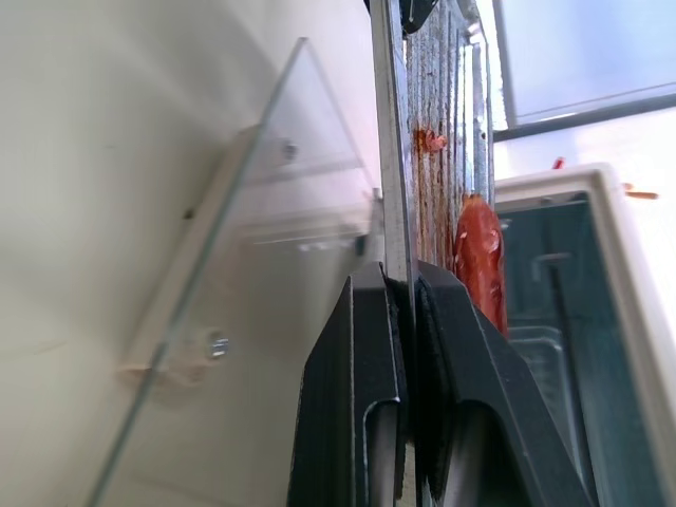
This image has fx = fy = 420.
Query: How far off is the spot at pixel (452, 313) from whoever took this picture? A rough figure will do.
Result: 7 cm
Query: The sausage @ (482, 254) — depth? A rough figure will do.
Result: 14 cm
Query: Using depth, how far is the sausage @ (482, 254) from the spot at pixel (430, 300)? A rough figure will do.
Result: 7 cm
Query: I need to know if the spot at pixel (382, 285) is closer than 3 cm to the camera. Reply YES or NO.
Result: NO
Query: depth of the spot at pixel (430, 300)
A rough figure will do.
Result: 7 cm
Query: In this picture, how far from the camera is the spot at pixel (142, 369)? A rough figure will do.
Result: 16 cm
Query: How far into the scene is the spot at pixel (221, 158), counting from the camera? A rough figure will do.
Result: 23 cm
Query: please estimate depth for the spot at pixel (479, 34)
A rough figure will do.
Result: 23 cm
